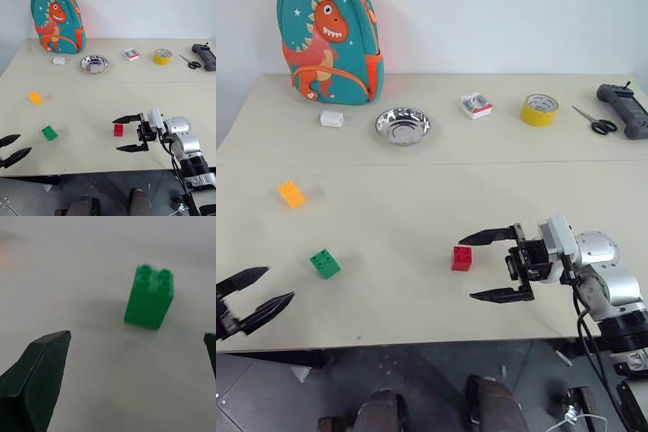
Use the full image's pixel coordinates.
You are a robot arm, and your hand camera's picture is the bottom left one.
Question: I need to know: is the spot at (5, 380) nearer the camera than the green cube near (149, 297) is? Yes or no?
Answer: yes

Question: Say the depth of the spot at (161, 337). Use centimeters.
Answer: 15.3

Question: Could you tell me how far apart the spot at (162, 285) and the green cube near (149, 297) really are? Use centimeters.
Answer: 1.2

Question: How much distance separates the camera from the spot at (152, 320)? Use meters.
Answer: 0.153

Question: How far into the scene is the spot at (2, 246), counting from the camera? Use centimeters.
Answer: 22.5

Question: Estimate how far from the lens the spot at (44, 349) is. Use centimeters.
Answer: 7.3

